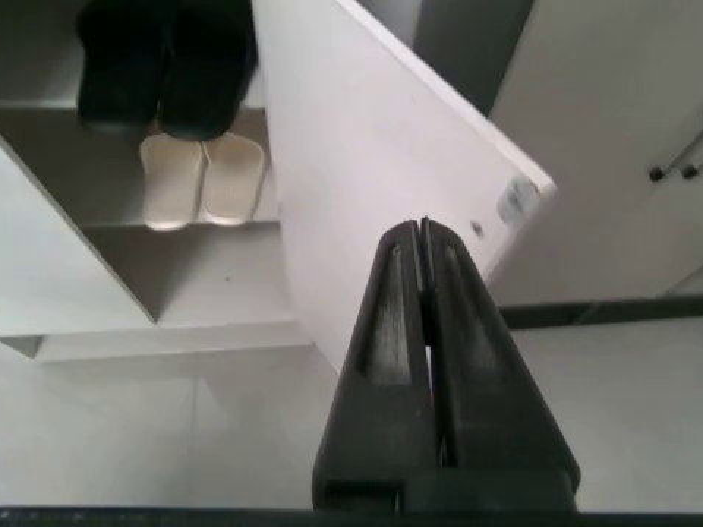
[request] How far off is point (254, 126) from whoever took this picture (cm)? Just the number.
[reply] 68.9
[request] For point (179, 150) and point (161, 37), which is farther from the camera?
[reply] point (179, 150)
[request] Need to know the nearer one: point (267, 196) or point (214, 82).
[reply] point (214, 82)
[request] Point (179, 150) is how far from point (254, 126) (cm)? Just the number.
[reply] 12.0
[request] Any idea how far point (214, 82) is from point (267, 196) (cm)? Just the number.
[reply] 22.9
